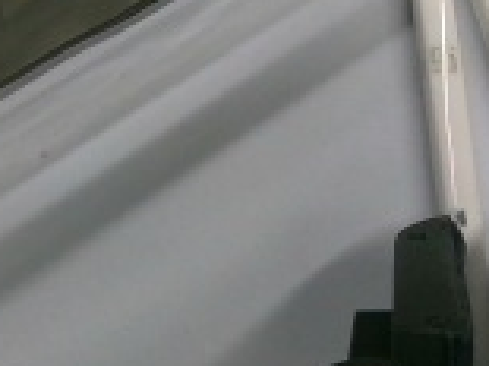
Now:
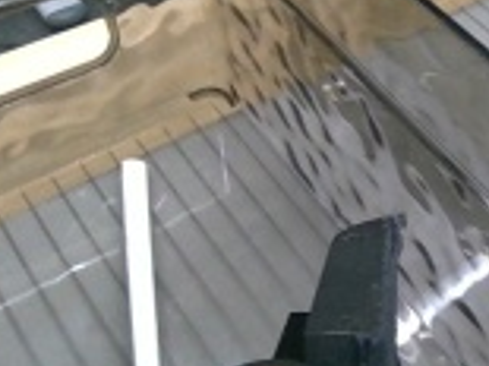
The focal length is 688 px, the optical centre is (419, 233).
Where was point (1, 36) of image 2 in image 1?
out of view
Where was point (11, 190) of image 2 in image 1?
out of view
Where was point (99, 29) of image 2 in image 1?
out of view
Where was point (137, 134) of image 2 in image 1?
out of view
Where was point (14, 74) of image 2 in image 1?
out of view
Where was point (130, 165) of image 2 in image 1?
out of view
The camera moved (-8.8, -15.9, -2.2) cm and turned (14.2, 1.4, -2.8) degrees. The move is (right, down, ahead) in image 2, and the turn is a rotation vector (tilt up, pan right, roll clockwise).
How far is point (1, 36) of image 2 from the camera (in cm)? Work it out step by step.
Match in image 1: out of view, so can't triangulate
Depth ≈ 19.5 cm
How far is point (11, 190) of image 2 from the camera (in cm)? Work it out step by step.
Match in image 1: out of view, so can't triangulate
Depth ≈ 22.6 cm
